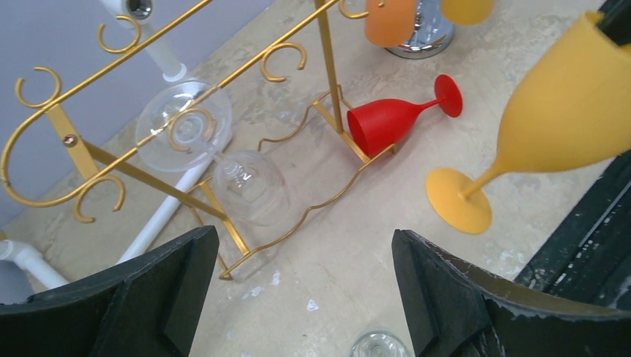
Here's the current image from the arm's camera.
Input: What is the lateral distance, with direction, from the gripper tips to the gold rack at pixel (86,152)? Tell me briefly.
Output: Best guess: 6.2 in left.
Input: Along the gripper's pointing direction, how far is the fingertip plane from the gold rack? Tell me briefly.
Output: About 3.4 in.
